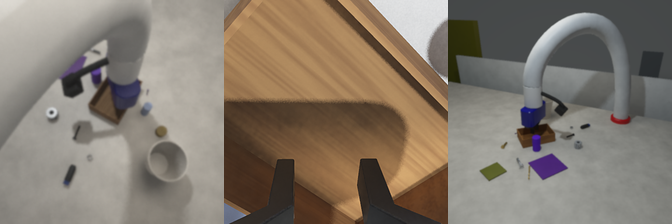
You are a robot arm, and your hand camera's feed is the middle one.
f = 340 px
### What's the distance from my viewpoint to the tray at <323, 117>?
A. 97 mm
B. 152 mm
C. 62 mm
B

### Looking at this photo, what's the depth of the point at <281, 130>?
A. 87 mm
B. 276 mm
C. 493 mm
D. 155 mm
D

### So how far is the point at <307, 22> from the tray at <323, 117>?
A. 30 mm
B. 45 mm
B

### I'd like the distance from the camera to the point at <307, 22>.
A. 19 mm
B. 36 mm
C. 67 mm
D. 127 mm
D

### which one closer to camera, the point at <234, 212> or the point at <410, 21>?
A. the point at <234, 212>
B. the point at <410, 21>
B

